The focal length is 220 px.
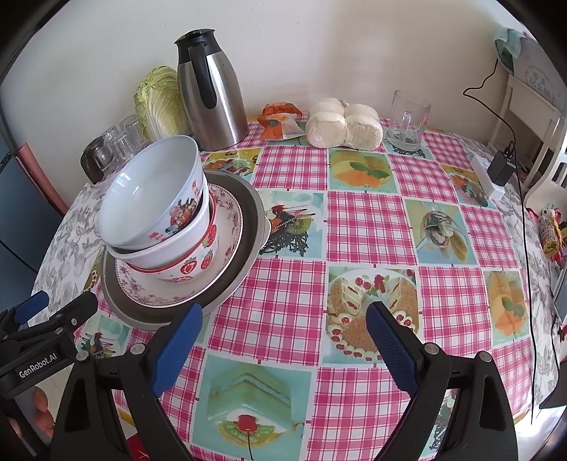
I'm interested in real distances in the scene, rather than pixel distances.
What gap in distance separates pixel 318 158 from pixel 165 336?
36.6 cm

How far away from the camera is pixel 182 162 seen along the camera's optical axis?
0.562 feet

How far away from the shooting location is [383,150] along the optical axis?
1.250ft

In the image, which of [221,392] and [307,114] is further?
[307,114]

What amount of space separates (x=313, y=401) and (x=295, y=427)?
3.5 cm

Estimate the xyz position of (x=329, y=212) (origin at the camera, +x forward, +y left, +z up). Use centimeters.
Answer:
(30.3, -6.7, 4.4)

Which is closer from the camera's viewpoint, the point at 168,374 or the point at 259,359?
the point at 168,374

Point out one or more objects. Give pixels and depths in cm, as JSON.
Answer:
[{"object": "worktop", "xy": [354, 220], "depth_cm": 29.2}, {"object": "strawberry bowl", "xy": [198, 264], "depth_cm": 19.7}, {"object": "mug", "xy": [408, 121], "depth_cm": 29.5}]

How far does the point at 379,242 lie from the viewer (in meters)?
0.270

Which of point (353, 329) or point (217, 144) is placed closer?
point (353, 329)

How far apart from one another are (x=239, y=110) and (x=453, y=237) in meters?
0.469

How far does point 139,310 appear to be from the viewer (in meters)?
0.185

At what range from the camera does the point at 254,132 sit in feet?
1.501

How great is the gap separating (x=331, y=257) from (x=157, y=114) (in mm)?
472

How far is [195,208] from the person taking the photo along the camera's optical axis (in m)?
0.157

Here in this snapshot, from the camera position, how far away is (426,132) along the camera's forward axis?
411 millimetres

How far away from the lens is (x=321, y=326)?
222 mm

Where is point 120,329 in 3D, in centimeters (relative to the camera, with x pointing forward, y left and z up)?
(23.2, 23.4, -12.3)
